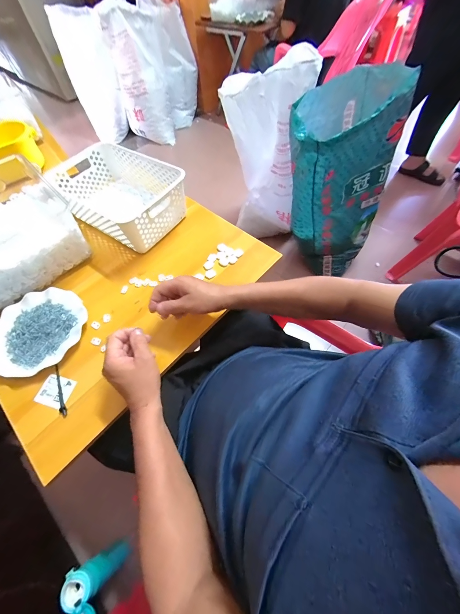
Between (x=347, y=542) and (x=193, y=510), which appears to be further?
(x=193, y=510)

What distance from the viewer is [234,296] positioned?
0.40m

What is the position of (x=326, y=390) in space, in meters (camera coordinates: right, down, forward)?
(0.106, 0.092, 0.263)

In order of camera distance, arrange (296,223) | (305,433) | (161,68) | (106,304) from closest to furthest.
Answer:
(305,433) → (106,304) → (296,223) → (161,68)

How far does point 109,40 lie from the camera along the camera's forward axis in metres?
1.36

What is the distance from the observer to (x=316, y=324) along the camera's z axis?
47.2 cm

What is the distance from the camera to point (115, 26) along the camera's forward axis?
1.33 meters

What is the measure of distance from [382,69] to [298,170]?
1.033ft

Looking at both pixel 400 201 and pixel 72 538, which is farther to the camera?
pixel 400 201

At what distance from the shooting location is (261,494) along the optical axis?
0.710ft

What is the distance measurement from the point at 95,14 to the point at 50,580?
2.42 meters

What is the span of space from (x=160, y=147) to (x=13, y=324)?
1.89 m

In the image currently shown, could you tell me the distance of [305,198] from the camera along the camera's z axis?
2.647ft

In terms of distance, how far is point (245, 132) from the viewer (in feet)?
3.17

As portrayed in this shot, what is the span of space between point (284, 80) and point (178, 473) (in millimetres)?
1029

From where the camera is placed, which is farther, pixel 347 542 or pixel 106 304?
pixel 106 304

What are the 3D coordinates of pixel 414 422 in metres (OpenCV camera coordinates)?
(0.136, 0.085, 0.177)

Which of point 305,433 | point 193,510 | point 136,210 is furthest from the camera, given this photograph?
point 136,210

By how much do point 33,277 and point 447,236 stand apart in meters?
1.28

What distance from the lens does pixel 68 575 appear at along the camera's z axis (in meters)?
0.52

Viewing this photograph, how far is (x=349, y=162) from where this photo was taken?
2.385 ft

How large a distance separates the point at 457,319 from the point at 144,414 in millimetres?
386

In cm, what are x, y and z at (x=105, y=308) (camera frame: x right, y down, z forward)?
(-26.4, 0.4, 50.8)
